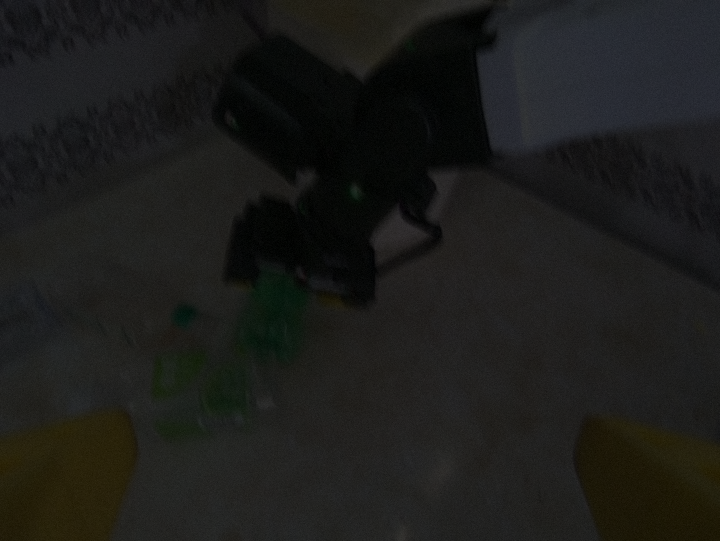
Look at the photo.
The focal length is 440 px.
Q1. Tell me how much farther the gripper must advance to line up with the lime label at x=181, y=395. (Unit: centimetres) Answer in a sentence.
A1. Along the gripper's pointing direction, the lime label at x=181, y=395 lies ahead of the fingertips by 19.3 cm.

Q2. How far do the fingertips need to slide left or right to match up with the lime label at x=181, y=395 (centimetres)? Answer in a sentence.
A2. The sideways correction needed to align the end effector with the lime label at x=181, y=395 is 13.3 cm left.

